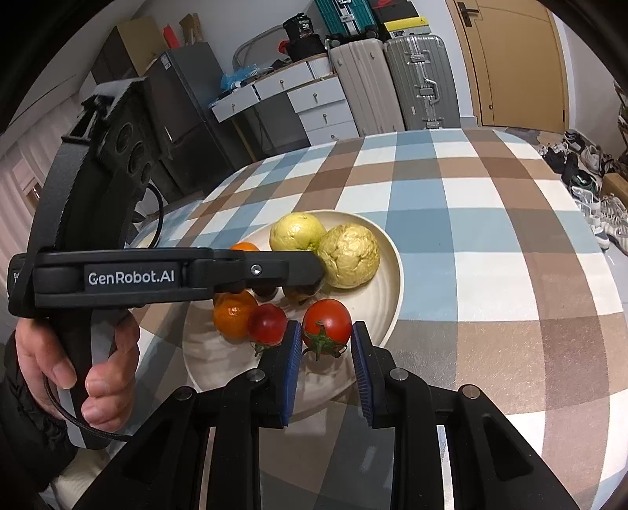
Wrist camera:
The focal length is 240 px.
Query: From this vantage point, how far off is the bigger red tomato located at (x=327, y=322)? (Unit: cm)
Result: 11.8cm.
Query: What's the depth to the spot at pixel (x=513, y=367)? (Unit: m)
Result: 0.109m.
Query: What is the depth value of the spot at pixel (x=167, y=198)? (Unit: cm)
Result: 243.0cm.
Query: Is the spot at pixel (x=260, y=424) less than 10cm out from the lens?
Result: Yes.
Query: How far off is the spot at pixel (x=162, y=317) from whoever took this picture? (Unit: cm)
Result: 26.6cm.
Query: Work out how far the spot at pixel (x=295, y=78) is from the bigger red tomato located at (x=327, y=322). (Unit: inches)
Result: 63.4in.
